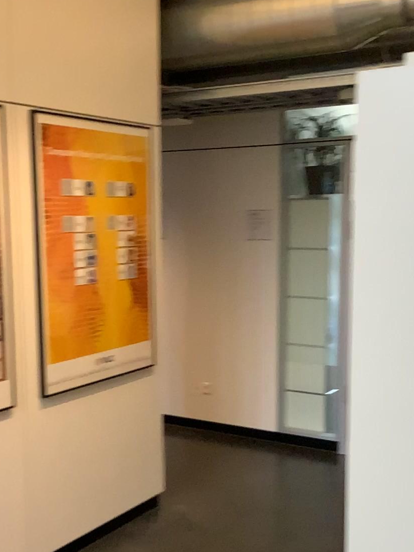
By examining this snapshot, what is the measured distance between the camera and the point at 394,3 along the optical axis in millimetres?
4004

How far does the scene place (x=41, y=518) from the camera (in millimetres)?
3681

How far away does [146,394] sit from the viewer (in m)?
4.44

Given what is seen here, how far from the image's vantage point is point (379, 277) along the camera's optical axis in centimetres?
122

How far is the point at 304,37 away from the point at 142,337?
1816 mm

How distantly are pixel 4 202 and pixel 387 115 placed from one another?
2.46m

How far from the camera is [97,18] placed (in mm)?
3967

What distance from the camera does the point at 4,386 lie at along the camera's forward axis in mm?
3444

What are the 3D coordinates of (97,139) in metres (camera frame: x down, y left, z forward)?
(-0.68, 0.54, 3.98)

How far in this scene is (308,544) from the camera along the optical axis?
158 inches

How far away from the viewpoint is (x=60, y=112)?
370 cm

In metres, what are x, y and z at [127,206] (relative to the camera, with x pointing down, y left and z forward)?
(-0.37, 0.42, 4.26)

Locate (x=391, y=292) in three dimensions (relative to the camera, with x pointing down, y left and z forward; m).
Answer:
(0.03, -0.28, 1.22)

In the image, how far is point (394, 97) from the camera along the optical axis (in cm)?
120
